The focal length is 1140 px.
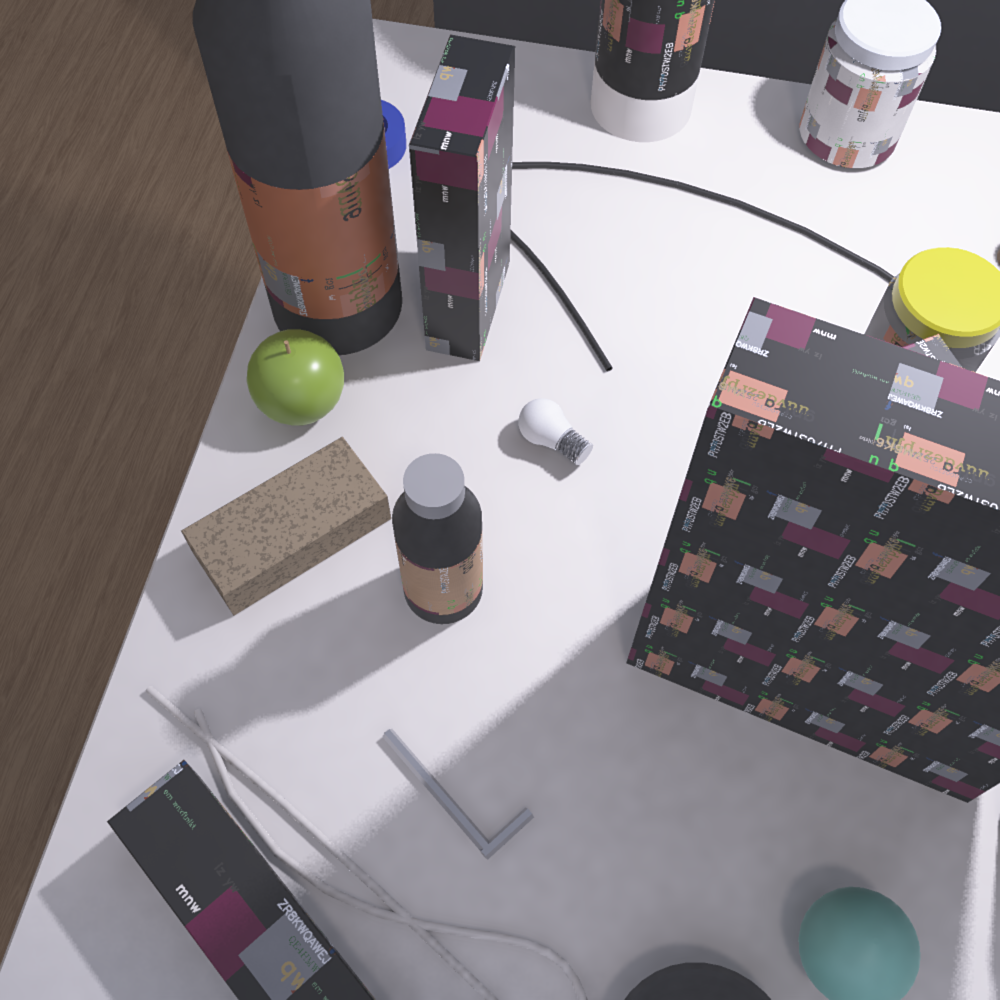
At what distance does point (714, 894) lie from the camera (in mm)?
595

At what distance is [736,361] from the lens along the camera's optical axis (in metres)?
0.418

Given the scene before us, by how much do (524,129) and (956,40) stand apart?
20.87 inches

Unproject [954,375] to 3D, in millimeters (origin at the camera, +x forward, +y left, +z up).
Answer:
(416, -166, 45)

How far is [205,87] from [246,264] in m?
0.386

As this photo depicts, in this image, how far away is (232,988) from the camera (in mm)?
537

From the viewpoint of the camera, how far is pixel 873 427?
405mm

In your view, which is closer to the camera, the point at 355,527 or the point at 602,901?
the point at 602,901

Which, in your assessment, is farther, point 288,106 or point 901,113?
point 901,113

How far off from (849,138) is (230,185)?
1.225 m

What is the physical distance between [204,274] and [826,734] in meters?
1.343

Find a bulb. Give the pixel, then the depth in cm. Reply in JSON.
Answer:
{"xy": [552, 430], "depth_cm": 69.7}

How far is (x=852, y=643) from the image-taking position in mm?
516

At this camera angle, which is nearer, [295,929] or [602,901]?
[295,929]

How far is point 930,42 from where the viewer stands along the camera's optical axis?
74.0 centimetres

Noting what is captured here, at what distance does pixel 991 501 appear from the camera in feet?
1.286

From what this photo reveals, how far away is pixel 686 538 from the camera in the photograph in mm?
498

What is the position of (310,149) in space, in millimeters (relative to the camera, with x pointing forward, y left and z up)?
(588, 98, 181)
